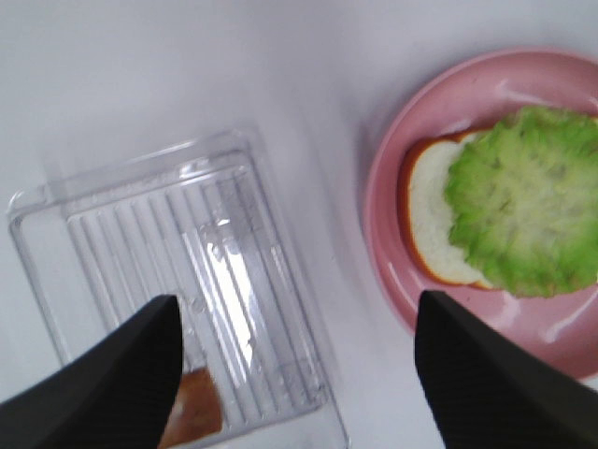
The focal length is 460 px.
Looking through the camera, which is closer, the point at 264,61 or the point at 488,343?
the point at 488,343

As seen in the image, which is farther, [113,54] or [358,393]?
[358,393]

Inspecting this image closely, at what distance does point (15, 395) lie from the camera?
0.294 meters

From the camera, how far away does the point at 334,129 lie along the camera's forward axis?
0.299 metres

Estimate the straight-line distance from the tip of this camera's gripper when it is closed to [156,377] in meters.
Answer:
0.037

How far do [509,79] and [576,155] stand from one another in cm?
6.1

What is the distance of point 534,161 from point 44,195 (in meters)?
0.299

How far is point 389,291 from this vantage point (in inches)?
11.34

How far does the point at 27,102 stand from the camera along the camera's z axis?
28.6cm

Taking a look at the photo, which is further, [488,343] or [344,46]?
[344,46]

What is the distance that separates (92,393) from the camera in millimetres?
74

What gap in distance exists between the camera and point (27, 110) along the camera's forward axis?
0.938 feet

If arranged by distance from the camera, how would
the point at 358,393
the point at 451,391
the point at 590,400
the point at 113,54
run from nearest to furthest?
the point at 590,400
the point at 451,391
the point at 113,54
the point at 358,393

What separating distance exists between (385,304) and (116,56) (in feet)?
0.765

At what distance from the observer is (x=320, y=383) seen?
0.307m

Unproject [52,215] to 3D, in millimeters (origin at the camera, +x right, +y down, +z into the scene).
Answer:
(-152, 7, 290)

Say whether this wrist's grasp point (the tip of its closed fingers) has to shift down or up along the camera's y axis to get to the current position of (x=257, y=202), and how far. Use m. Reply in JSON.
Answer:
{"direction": "up", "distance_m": 0.033}

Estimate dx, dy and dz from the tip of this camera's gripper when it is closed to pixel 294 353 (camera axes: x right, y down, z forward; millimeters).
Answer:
(-2, 66, 183)

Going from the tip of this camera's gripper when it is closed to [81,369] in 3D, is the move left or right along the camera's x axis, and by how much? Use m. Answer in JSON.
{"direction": "left", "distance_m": 0.038}

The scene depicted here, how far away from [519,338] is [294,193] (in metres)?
0.176

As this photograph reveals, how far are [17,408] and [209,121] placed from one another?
0.784 ft

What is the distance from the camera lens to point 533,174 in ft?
0.909

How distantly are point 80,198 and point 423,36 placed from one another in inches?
9.49

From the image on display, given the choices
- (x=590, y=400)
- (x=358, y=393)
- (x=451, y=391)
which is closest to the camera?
(x=590, y=400)

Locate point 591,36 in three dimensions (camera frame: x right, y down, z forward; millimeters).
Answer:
(194, -110, 306)

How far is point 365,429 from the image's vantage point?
0.310 metres

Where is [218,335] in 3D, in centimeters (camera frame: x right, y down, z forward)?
(-5.1, 8.5, 30.0)
